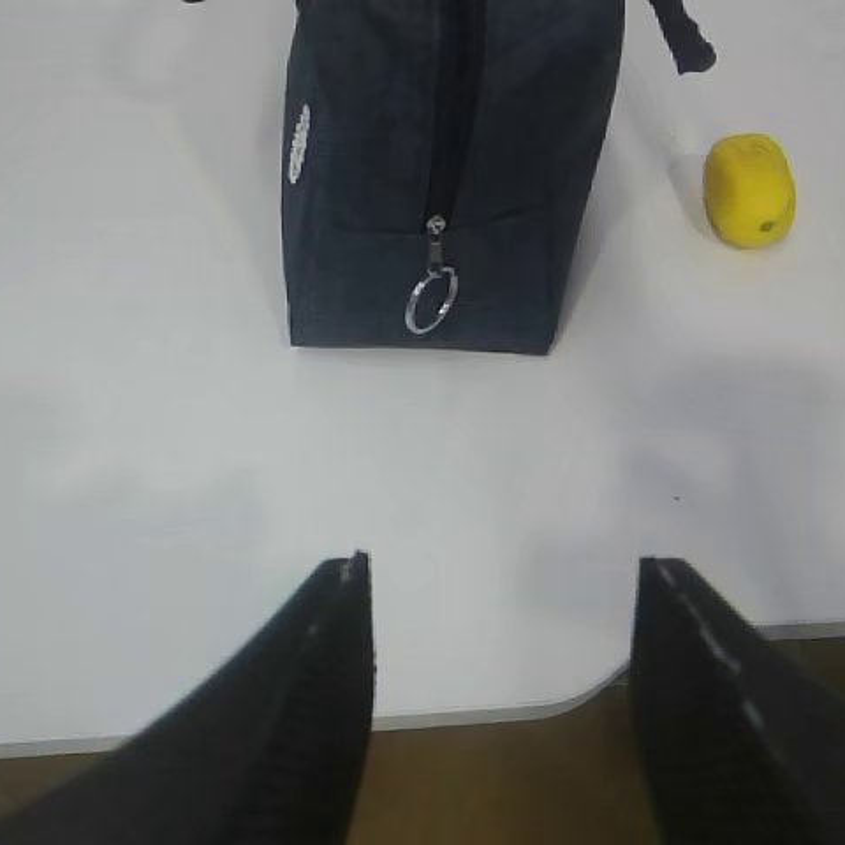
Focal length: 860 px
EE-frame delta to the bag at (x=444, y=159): 2.0 cm to the left, 3.9 cm up, 22.9 cm forward
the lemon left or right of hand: right
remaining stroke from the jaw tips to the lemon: 37.8 cm
